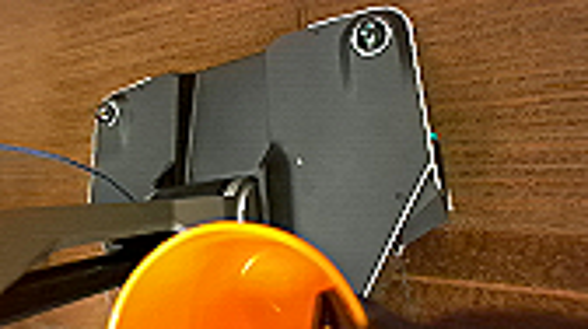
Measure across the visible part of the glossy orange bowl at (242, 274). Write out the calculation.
True span ≈ 8.1 cm
Opposite edges: (131, 274), (341, 274)
Span in pixels = 341 - 131 = 210 px
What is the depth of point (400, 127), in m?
0.423
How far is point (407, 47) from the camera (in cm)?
43.7
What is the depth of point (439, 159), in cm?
43.2
